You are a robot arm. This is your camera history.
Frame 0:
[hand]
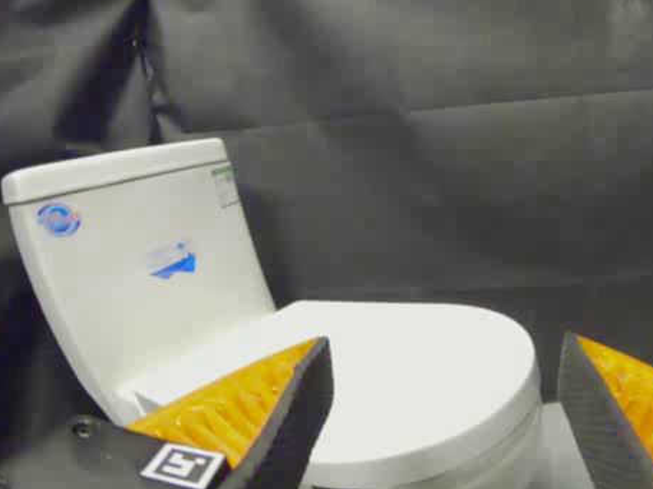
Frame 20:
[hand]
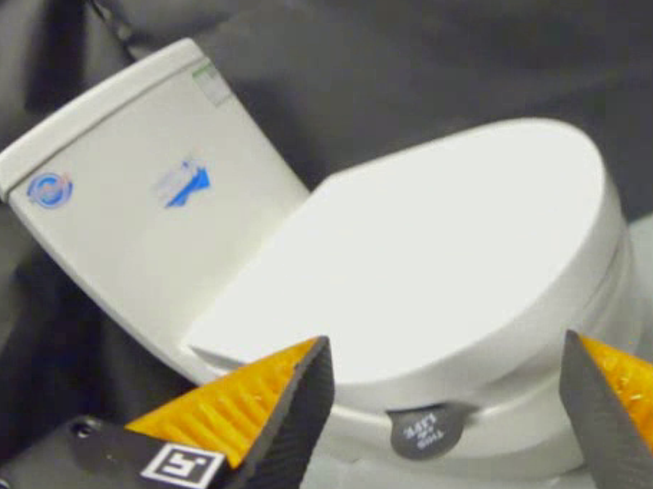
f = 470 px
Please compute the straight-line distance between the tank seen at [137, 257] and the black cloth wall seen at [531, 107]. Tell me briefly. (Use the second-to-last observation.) 68.9cm
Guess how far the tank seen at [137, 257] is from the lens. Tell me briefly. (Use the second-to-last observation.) Close to 61.1cm.
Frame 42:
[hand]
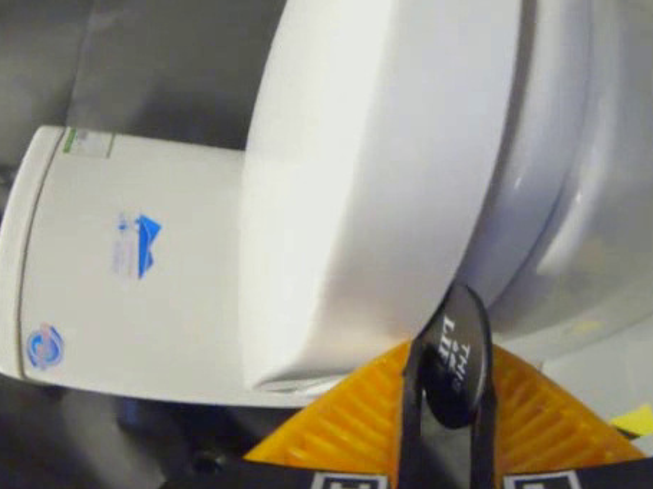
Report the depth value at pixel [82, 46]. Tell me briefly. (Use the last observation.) Maybe 63.0cm.
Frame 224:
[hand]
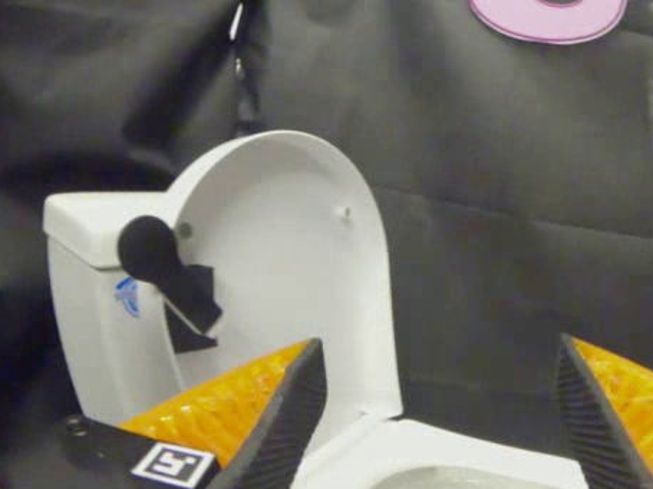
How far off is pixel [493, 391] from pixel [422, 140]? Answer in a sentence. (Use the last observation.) The distance is about 54.2cm.
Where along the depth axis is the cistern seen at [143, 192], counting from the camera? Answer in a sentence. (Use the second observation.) That's 55.3cm.
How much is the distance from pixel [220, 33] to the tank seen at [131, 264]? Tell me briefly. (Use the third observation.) About 41.3cm apart.
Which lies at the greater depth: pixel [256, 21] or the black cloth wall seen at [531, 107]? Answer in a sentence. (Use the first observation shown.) Pixel [256, 21] is deeper.
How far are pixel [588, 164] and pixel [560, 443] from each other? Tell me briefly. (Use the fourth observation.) Close to 64.4cm.
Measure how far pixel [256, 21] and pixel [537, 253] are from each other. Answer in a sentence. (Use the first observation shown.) They're about 76.8cm apart.
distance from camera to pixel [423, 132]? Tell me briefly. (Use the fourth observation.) 75.9cm.
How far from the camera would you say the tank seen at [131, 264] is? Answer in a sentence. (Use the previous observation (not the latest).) The depth is 50.0cm.
